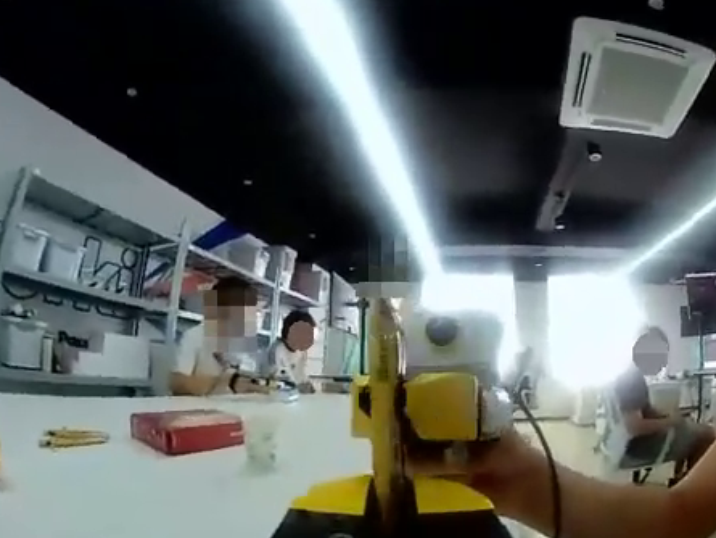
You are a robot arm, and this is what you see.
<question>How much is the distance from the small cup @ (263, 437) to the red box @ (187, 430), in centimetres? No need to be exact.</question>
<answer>They're about 16 cm apart.</answer>
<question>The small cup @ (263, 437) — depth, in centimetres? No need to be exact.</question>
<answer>49 cm from the camera.</answer>
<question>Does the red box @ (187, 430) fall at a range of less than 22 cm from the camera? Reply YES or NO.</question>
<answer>NO</answer>
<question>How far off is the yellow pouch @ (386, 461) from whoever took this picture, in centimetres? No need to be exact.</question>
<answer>I'd say 9 cm.</answer>
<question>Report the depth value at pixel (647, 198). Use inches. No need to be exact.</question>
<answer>Around 108 in.</answer>
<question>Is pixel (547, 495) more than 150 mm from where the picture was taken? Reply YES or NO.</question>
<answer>YES</answer>
